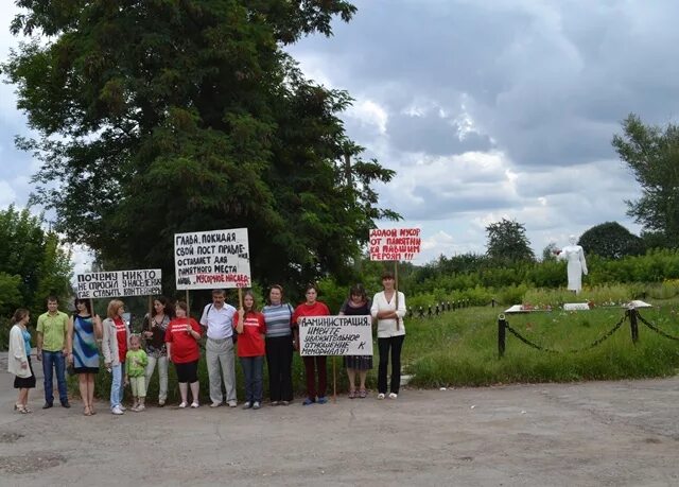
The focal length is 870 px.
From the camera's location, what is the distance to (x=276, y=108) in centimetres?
2547

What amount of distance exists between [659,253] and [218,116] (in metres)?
22.5

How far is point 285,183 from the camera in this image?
82.1 ft

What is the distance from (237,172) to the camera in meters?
21.2

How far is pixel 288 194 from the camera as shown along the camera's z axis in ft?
78.6

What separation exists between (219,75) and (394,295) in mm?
12041

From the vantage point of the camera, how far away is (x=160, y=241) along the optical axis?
24.4 metres

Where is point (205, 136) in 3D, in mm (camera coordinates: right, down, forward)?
(-3380, -2699, 21891)

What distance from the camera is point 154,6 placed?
74.9 ft

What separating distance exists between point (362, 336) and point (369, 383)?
1.32 m

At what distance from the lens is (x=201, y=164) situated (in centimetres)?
2061

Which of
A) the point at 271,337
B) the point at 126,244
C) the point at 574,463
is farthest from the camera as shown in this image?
the point at 126,244

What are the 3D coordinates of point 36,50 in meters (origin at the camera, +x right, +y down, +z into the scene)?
(-10.64, -6.79, 30.55)

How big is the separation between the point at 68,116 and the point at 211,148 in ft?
31.2

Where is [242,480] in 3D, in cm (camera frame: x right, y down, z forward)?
(-94, 230, 845)

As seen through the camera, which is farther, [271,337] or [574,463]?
[271,337]

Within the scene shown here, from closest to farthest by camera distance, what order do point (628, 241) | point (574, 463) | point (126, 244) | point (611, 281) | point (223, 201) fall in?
point (574, 463) → point (223, 201) → point (126, 244) → point (611, 281) → point (628, 241)

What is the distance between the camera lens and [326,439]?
10.3 m

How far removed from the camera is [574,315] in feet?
69.3

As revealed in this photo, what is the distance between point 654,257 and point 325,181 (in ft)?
57.4

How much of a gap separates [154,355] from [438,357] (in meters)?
4.81

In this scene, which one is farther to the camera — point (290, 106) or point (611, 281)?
point (611, 281)

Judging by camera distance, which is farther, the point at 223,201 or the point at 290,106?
the point at 290,106
